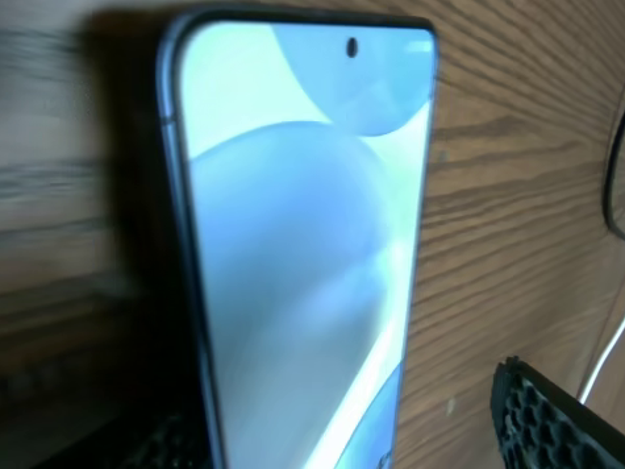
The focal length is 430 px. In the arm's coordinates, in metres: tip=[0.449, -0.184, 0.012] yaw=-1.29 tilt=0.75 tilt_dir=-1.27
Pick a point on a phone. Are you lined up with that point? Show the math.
Phone: pixel (296, 88)
Going straight down, the gripper lands at: (316, 363)
Error right in the picture ≈ -0.003 m
Error up in the picture ≈ 0.062 m
Picture right, in the arm's axes = (cos(yaw), sin(yaw)) = (cos(-1.29), sin(-1.29)) = (0.277, -0.961)
Picture up, in the arm's axes = (-sin(yaw), cos(yaw)) = (0.961, 0.277)
Move = error right × picture right + error up × picture up = -0.003 × (0.277, -0.961) + 0.062 × (0.961, 0.277) = (0.059, 0.020) m
Goal = tip + move = (0.449, -0.184) + (0.059, 0.020) = (0.508, -0.164) m
Distance to move = √(0.059² + 0.020²) = 0.062 m
Lined up (within 0.02 m)? 0.062 ≥ 0.02, so no
